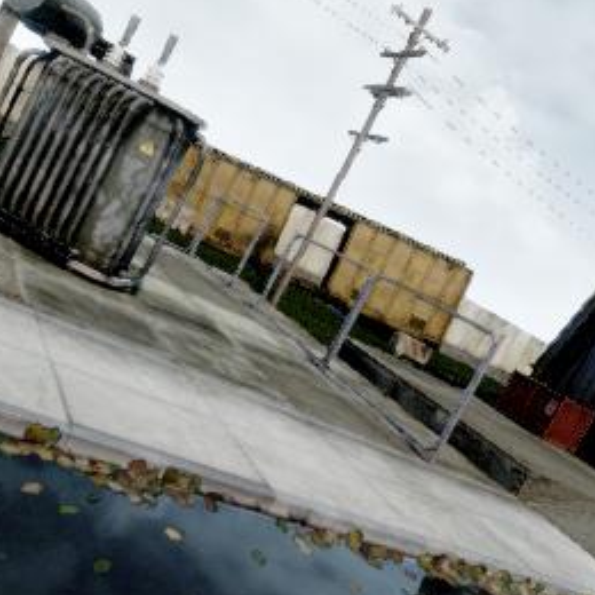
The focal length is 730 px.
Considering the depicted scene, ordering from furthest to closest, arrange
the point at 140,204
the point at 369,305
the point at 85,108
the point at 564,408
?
the point at 369,305
the point at 564,408
the point at 140,204
the point at 85,108

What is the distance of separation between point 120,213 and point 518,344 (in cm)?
3980

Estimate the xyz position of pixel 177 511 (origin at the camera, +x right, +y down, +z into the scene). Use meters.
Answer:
(-0.91, 1.63, 5.49)

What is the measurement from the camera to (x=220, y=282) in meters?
20.2

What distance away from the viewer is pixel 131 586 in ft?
13.8

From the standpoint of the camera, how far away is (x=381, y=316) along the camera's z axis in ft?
96.9

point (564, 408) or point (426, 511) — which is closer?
point (426, 511)

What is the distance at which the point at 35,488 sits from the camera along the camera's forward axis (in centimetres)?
471

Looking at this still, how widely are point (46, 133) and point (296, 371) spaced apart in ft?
18.3

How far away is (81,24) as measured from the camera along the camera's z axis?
467 inches

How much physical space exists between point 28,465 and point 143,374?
9.25 feet

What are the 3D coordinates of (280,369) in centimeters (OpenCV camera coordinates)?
(-29, 122, 1216)

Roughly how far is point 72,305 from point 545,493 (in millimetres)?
8274

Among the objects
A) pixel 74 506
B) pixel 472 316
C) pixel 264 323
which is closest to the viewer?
pixel 74 506

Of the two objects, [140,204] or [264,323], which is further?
[264,323]

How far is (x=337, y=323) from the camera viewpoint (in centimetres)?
2643

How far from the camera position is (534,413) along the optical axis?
1816 centimetres

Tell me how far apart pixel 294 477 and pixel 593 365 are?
14.5 meters

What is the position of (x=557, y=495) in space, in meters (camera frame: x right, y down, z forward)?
(4.37, 3.36, 12.38)

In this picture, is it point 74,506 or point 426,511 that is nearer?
point 74,506

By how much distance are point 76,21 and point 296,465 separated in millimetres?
8280

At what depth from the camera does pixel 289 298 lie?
987 inches

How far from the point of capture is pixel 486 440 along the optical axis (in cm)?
1294
